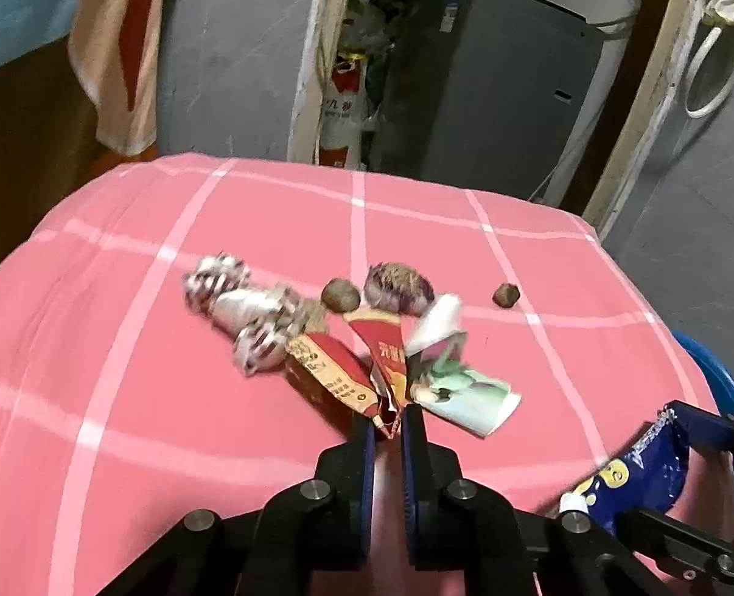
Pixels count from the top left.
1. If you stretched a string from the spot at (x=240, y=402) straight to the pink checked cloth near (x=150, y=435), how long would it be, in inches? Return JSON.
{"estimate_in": 1.5}
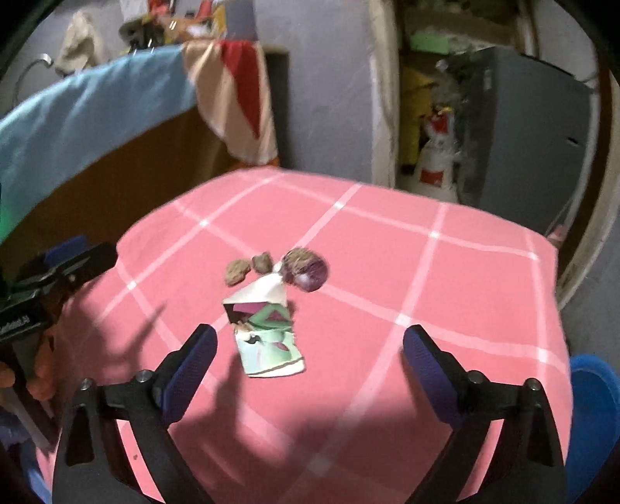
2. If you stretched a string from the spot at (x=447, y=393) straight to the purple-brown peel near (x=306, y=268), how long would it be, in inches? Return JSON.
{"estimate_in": 5.1}
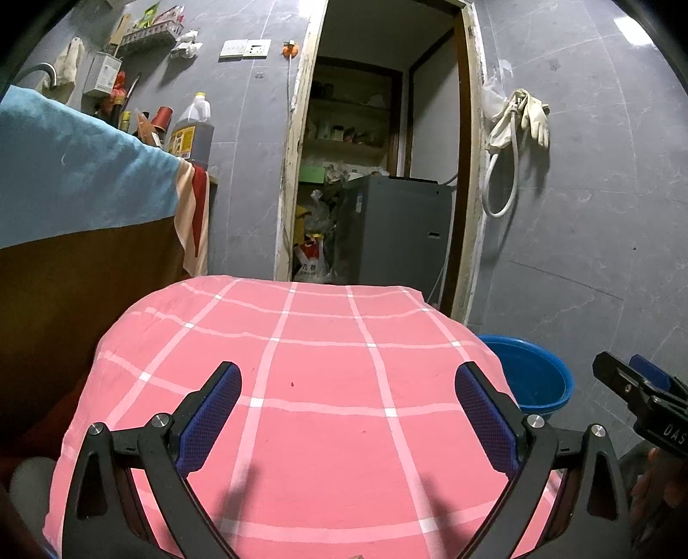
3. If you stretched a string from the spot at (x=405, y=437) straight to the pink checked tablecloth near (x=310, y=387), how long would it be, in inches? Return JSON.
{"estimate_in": 3.5}
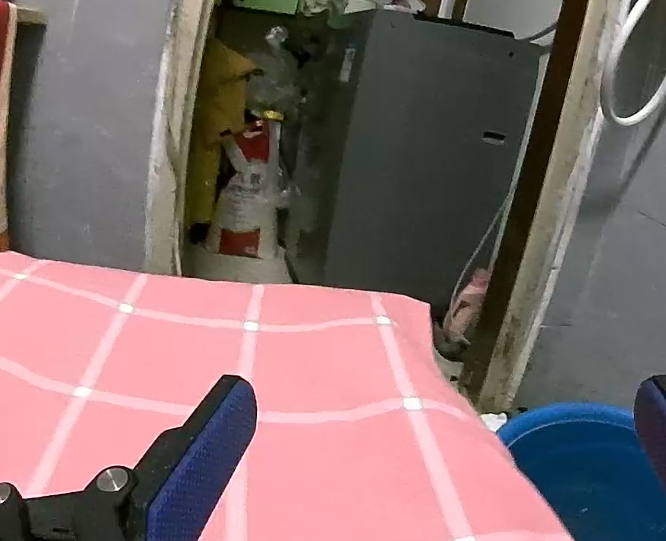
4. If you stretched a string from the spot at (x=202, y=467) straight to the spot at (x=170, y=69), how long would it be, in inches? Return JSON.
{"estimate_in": 25.7}
